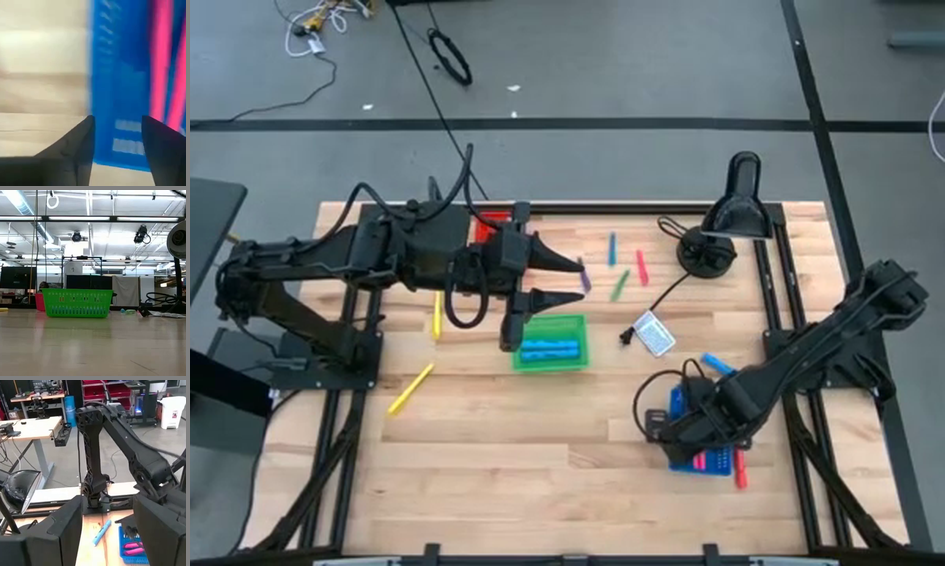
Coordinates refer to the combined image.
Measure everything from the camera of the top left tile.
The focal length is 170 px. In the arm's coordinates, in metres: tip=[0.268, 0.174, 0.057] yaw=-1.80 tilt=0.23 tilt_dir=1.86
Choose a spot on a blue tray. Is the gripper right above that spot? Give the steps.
Blue tray: pixel (120, 77)
Going straight down, the gripper lands at: (126, 84)
Offset right in the picture ≈ -0.007 m
Offset up in the picture ≈ 0.008 m
Picture right, in the arm's axes = (cos(yaw), sin(yaw)) = (cos(-1.80), sin(-1.80)) = (-0.227, -0.974)
Picture up, in the arm's axes = (-sin(yaw), cos(yaw)) = (0.974, -0.227)
Move = offset right × picture right + offset up × picture up = -0.007 × (-0.227, -0.974) + 0.008 × (0.974, -0.227) = (0.009, 0.005) m
Goal = tip + move = (0.268, 0.174) + (0.009, 0.005) = (0.277, 0.179) m
Length of the move = √(0.009² + 0.005²) = 0.010 m
Lined up (within 0.02 m)? 0.010 < 0.02, so yes
